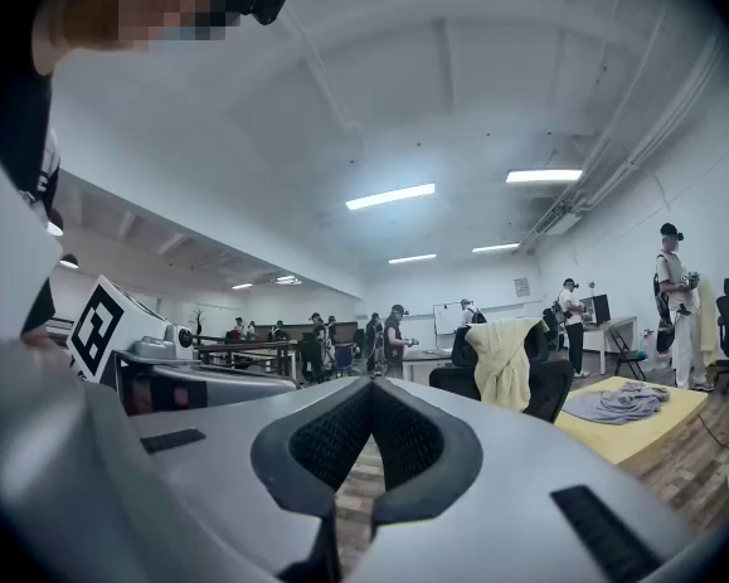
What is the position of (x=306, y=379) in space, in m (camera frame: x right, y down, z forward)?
(-1.100, 1.666, 3.363)

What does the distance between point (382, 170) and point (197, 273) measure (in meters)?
7.022

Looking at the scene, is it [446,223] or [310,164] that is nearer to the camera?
[310,164]

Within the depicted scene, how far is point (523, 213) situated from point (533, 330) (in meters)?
5.135

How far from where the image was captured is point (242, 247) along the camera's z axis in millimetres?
2369

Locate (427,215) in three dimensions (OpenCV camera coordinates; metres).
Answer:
(1.492, -1.800, 4.198)

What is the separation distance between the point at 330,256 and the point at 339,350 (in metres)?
2.345

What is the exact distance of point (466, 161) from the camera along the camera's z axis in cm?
269.3

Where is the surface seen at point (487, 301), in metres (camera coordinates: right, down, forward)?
(3.889, 0.338, 5.349)

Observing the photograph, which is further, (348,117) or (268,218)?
(268,218)

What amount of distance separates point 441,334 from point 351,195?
457.8cm

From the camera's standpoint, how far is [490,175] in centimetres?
290.3

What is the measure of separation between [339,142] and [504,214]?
420.6cm

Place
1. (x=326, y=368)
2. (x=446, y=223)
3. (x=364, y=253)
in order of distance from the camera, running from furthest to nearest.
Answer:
(x=364, y=253) > (x=446, y=223) > (x=326, y=368)

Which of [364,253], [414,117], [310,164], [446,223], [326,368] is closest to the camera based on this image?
[414,117]

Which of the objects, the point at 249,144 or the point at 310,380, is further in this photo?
the point at 310,380

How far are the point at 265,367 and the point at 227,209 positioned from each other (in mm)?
2881

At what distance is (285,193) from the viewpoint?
10.472 ft

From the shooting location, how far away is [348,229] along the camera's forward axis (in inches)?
186.01

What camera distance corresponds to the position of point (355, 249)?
19.059ft

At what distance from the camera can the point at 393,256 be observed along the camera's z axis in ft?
19.542

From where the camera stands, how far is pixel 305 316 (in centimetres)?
643.3

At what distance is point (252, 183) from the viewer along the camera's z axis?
2484 mm
